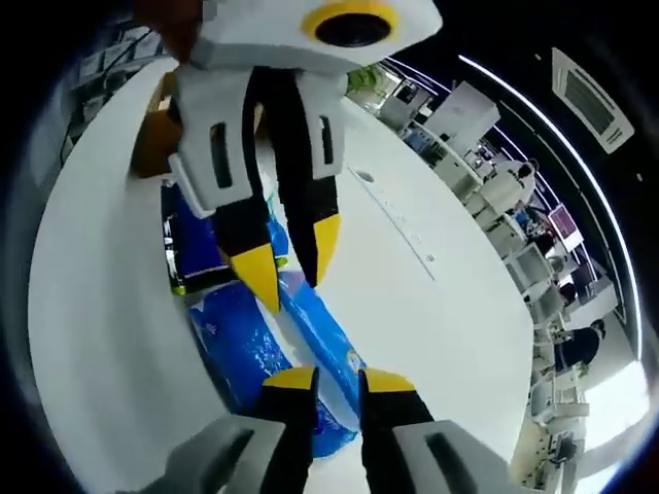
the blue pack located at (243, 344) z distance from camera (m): 0.110
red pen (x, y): red pen not visible
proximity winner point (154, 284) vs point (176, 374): point (176, 374)
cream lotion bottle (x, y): not in this picture
